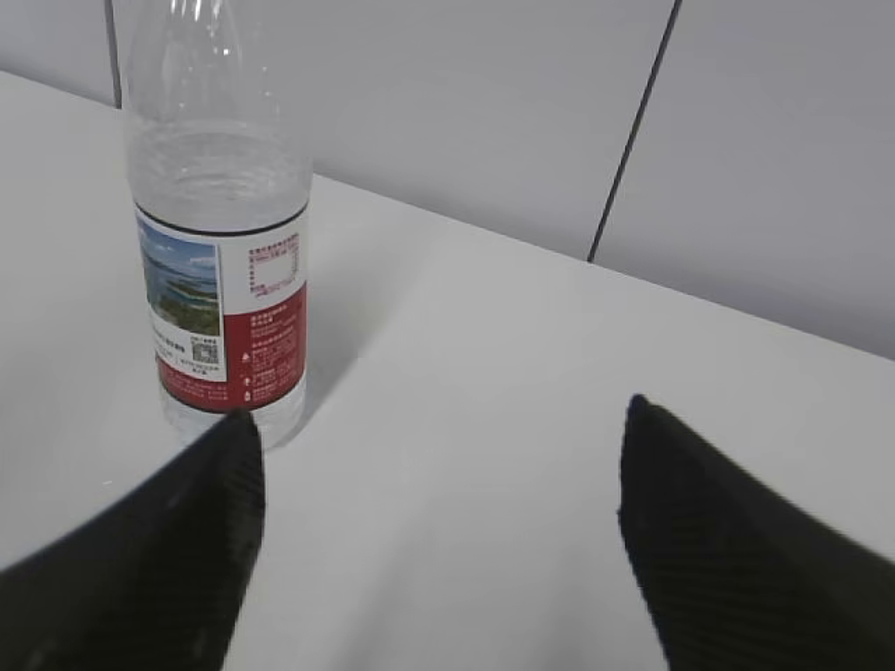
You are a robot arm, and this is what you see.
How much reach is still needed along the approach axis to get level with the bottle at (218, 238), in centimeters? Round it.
13 cm ahead.
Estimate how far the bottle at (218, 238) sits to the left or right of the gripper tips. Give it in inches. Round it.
3 in left or so.
